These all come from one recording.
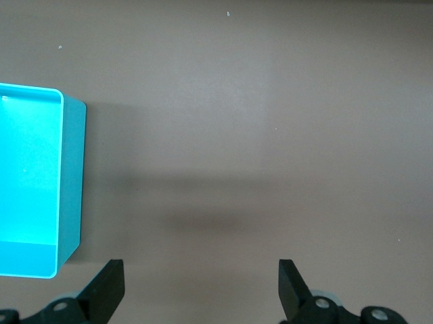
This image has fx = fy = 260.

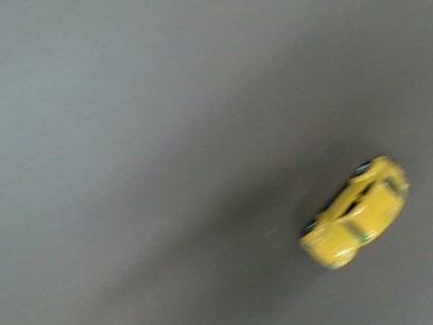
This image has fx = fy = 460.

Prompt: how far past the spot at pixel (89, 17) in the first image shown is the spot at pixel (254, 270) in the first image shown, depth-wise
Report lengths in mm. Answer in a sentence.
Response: Depth-wise, the spot at pixel (254, 270) in the first image shown exceeds the spot at pixel (89, 17) in the first image shown by 91mm.

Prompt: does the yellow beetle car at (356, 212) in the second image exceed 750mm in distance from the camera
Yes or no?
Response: No

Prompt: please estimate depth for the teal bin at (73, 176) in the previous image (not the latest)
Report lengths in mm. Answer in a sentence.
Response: Relative to the camera, the teal bin at (73, 176) in the previous image (not the latest) sits at a depth of 473mm.

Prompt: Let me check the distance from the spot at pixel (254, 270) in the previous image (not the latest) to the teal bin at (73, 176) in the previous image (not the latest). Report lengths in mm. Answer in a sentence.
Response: A straight line from the spot at pixel (254, 270) in the previous image (not the latest) to the teal bin at (73, 176) in the previous image (not the latest) would be 408mm long.

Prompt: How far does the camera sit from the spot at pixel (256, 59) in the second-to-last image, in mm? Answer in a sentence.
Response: Measured from the camera, the spot at pixel (256, 59) in the second-to-last image is 494mm away.

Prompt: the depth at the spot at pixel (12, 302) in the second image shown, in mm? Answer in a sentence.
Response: The spot at pixel (12, 302) in the second image shown is at a depth of 358mm.

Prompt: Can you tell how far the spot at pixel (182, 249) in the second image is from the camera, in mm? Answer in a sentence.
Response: The z-distance from the camera to the spot at pixel (182, 249) in the second image is 376mm.

